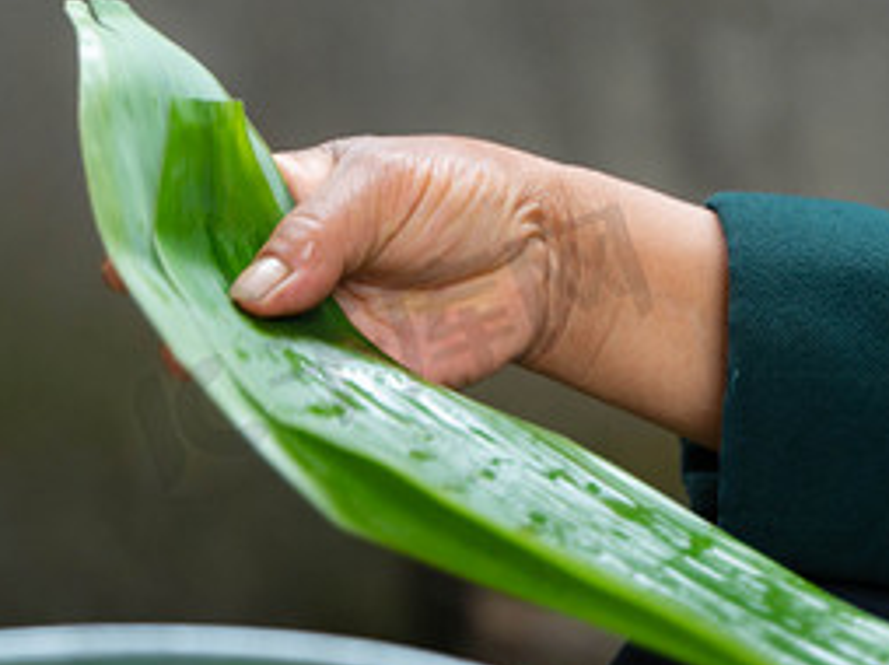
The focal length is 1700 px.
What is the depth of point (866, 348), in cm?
37.8
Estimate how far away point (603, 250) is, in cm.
42.5
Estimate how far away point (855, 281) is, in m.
0.382
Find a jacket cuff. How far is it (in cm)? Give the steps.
Location: (834, 390)
Edges: (813, 201), (855, 579)
Span in pixels = √((855 − 813)² + (579 − 201)²) = 380 px
True span ≈ 8.5 cm
Distance from the camera = focal length × true span ÷ span in pixels = 1700 × 8.5 ÷ 380 = 38.0 cm
